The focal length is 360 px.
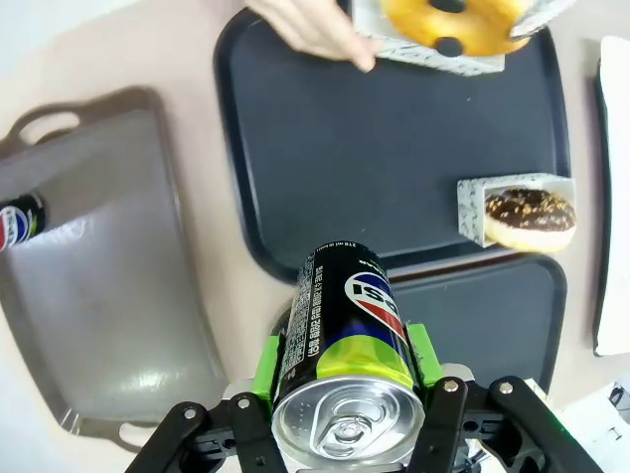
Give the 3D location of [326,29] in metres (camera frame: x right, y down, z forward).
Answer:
(0.008, -0.141, 0.217)

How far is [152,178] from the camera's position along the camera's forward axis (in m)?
0.312

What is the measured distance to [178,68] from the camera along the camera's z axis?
29.0 centimetres

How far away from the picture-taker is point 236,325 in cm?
35.4

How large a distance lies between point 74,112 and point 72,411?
0.396m

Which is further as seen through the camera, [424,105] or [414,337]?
[424,105]

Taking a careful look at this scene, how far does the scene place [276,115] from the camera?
30.3 cm

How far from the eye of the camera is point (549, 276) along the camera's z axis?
353mm

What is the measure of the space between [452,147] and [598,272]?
269mm

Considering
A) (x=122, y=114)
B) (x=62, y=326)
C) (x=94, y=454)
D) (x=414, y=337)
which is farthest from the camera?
(x=94, y=454)

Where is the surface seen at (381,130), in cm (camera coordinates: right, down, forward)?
(5.9, -9.4, 30.9)

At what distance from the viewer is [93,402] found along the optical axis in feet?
1.241

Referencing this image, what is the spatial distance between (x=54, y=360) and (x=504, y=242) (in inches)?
20.64

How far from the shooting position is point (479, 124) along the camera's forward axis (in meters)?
0.309

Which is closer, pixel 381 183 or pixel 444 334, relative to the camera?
pixel 381 183

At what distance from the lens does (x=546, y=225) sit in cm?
24.2

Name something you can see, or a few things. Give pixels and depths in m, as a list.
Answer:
- dark soda can [347,307]: 0.137 m

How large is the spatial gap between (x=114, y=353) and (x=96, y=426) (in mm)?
143
